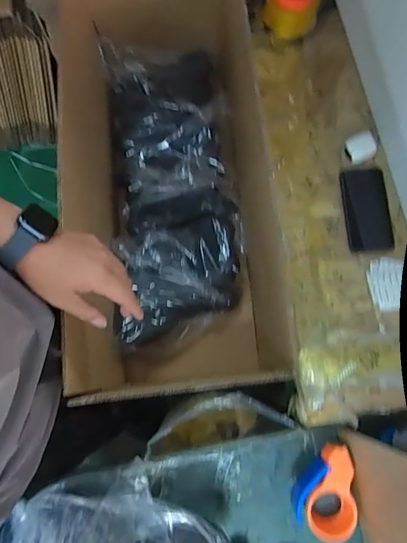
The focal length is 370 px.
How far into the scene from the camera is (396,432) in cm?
60.6

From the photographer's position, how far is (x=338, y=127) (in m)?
0.732

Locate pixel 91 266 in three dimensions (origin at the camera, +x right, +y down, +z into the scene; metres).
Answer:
(-0.126, -0.006, 0.414)

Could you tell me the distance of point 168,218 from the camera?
815 mm

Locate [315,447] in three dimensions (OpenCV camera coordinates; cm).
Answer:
(20.1, 31.6, 65.9)

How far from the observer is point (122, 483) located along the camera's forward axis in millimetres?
553

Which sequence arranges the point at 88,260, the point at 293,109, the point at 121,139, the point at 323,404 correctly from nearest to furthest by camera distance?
the point at 88,260 → the point at 323,404 → the point at 293,109 → the point at 121,139

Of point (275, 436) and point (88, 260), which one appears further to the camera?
point (275, 436)

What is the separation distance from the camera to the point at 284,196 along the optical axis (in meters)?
0.693

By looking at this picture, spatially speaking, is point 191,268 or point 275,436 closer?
point 275,436

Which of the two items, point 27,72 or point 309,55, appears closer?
point 309,55

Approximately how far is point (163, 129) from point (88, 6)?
416 millimetres

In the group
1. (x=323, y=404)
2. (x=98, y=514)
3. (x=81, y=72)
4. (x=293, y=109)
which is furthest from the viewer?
(x=81, y=72)

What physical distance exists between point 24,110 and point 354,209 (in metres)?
1.249

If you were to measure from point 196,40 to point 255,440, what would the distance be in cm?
94.1

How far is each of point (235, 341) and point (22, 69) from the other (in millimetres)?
1108

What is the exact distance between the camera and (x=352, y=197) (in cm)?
70.0

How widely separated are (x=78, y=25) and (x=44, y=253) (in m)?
0.896

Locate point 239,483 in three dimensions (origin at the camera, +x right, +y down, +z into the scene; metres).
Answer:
(0.064, 0.374, 0.648)

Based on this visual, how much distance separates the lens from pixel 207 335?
815 millimetres

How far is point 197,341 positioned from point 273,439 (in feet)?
0.830

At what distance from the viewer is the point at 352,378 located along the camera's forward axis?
0.600 metres

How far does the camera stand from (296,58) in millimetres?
777
